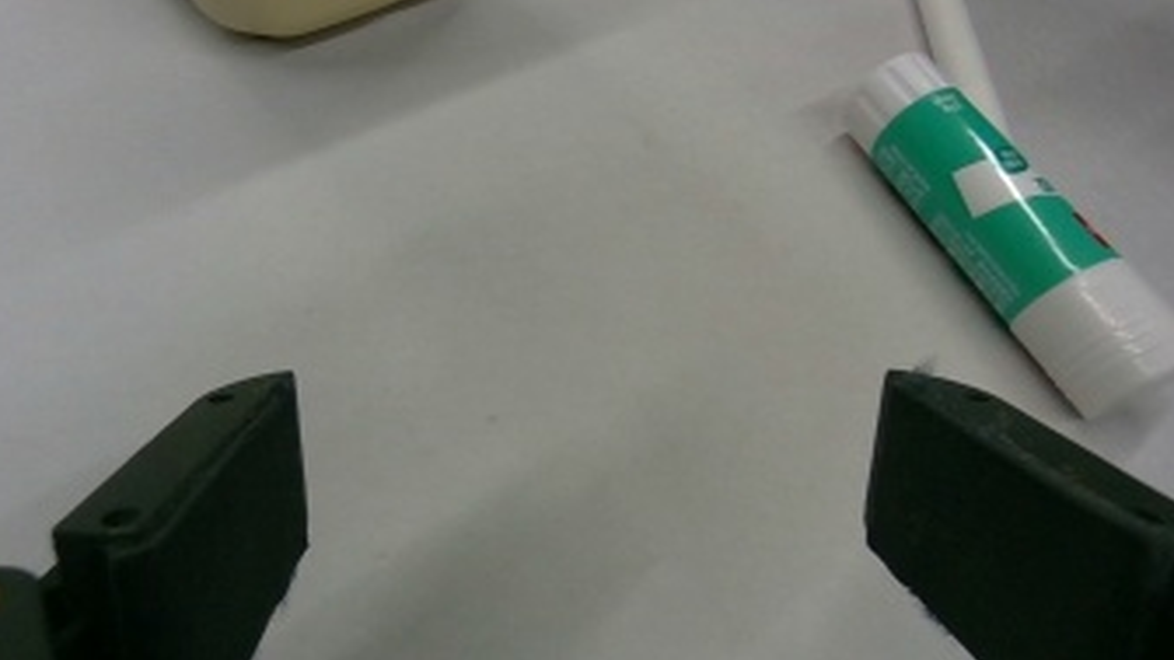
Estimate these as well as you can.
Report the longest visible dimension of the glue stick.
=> 0.094 m
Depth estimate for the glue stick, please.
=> 0.155 m
